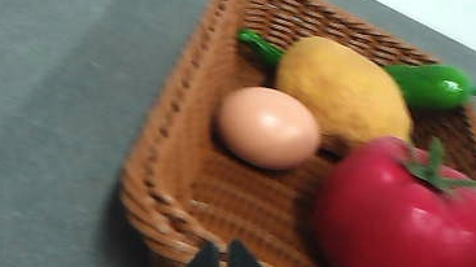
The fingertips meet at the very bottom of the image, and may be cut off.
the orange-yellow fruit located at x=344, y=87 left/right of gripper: Right
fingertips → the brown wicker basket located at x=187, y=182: 16.8 cm
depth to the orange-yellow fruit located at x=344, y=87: 34.4 cm
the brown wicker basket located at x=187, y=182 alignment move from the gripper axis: Left 1.9 cm, then down 6.1 cm
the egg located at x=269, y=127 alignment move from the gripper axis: Right 2.3 cm, then down 4.3 cm
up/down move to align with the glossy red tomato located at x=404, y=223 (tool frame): Down 6.0 cm
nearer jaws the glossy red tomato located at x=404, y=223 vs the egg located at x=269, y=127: The glossy red tomato
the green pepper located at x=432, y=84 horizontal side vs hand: Right
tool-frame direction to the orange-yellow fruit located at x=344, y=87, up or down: Down
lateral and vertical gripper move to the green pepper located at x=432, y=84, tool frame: Right 13.9 cm, then down 4.8 cm
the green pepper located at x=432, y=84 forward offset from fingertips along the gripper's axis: 27.5 cm
